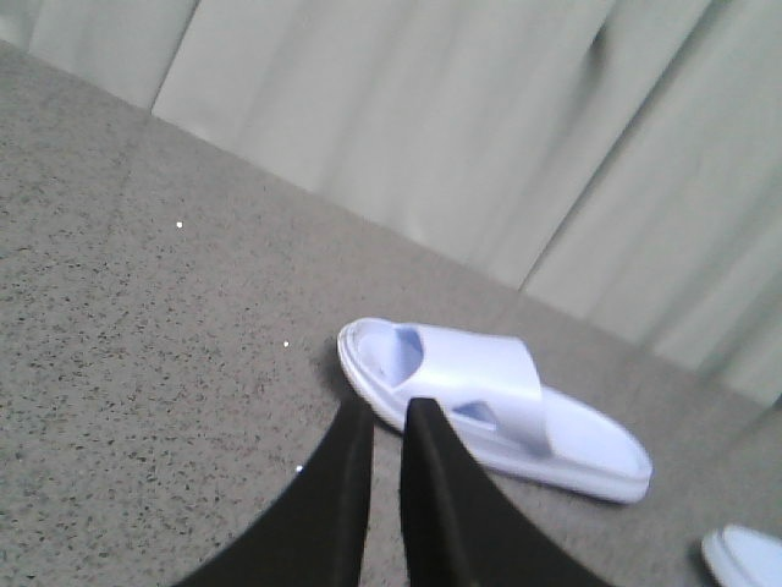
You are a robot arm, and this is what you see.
Question: depth of the slipper at (522, 428)
Answer: 36.4 centimetres

Question: how much to nudge the hand left or right for the slipper at (522, 428)
Answer: 8.2 centimetres right

